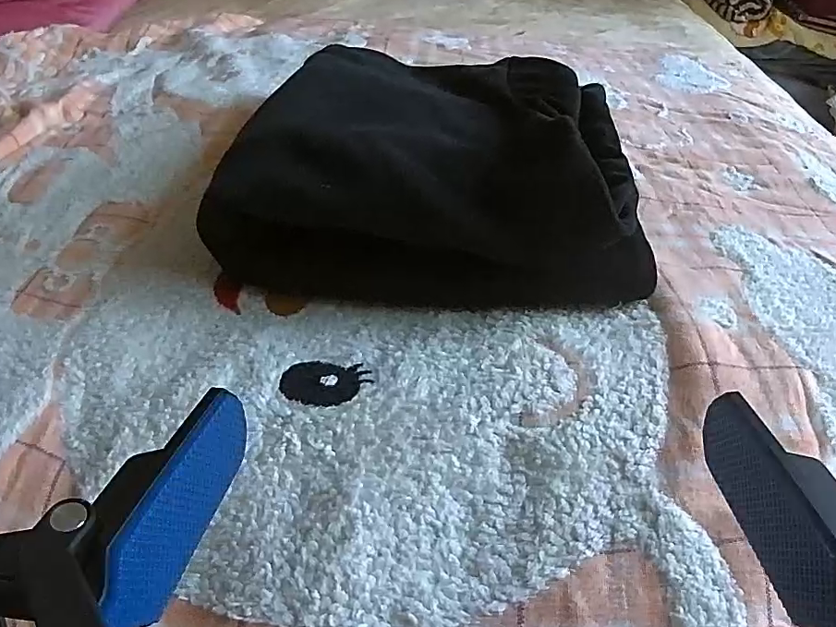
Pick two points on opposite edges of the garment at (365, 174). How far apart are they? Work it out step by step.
Actual span ≈ 18.4 cm
Edge pixels: (218, 165), (636, 192)
Apparent span = sqrt((636 - 218)^2 + (192 - 165)^2) = 419 px
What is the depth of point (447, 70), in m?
0.387
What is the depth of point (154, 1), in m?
0.853
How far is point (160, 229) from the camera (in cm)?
27.4
